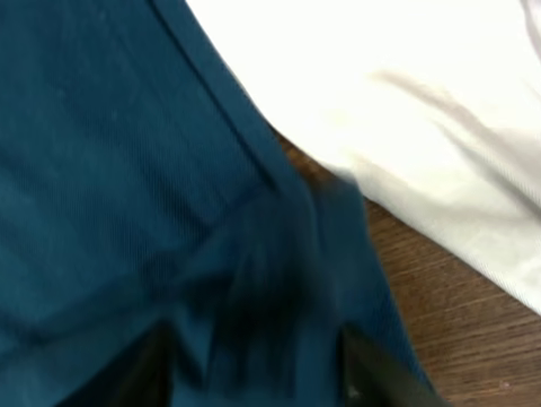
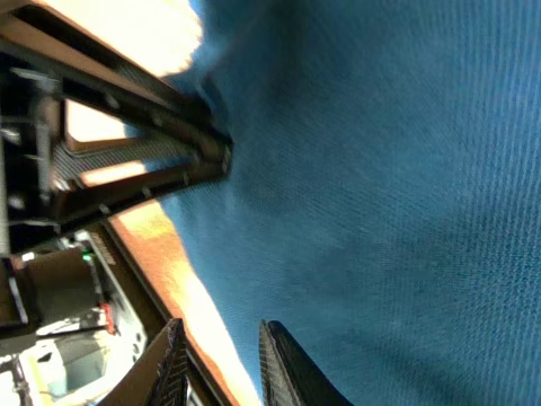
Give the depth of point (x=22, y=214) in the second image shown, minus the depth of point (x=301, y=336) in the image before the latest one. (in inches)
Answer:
-1.0 inches
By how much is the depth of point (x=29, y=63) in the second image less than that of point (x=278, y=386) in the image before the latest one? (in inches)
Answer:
1.9 inches
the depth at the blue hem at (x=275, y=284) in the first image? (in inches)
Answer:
5.0 inches
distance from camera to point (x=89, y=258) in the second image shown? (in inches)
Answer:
12.5 inches
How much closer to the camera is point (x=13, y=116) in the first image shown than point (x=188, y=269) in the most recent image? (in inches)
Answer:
3.9 inches
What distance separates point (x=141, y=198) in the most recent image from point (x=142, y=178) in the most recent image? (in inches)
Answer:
0.3 inches
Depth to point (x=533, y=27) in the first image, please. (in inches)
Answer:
3.9 inches
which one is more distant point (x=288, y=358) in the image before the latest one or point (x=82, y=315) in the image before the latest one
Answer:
Point (x=82, y=315) in the image before the latest one
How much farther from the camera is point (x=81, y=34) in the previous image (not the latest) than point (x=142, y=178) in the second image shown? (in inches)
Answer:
0.8 inches
